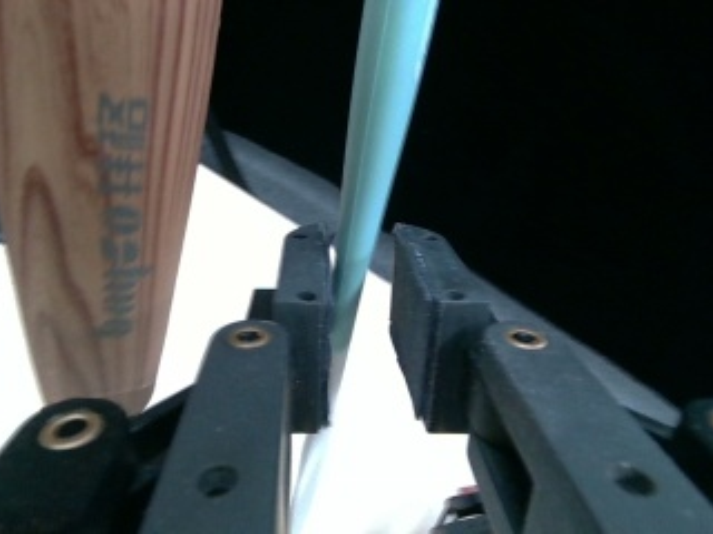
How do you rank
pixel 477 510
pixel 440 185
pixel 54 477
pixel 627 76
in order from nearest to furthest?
1. pixel 54 477
2. pixel 477 510
3. pixel 627 76
4. pixel 440 185

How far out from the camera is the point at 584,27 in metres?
0.819

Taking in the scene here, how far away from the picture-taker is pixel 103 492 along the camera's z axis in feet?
0.170

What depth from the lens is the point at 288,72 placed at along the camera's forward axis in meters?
1.310

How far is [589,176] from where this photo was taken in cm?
93.7

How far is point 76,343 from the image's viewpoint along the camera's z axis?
7.0 cm

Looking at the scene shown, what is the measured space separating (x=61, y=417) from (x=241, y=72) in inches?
59.00

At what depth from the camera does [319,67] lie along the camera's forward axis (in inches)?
49.37

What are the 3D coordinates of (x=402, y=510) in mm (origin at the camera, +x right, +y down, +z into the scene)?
(38, 208, 413)

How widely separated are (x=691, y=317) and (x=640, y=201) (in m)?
0.264

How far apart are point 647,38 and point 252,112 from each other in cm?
102.6

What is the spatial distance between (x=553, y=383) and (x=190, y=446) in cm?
4.8

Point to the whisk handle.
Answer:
[85, 190]

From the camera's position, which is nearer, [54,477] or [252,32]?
[54,477]

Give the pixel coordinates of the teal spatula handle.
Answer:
(382,143)

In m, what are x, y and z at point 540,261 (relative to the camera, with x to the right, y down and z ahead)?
(0.393, -0.012, 1.062)

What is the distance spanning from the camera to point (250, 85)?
1.409 meters

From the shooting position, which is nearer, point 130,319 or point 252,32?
point 130,319

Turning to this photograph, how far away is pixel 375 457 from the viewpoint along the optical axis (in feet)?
1.434
